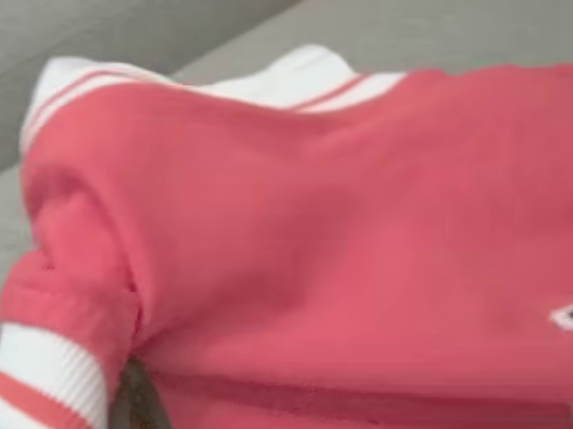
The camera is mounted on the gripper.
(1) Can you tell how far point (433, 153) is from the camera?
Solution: 5.9 inches
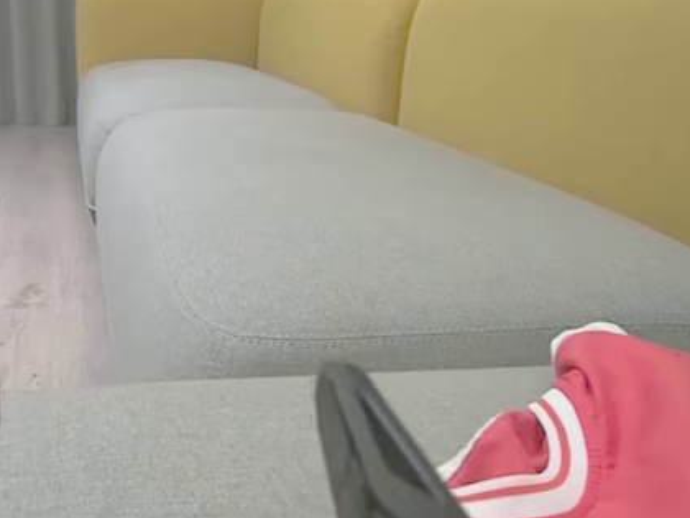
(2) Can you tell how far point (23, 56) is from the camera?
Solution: 130.1 inches
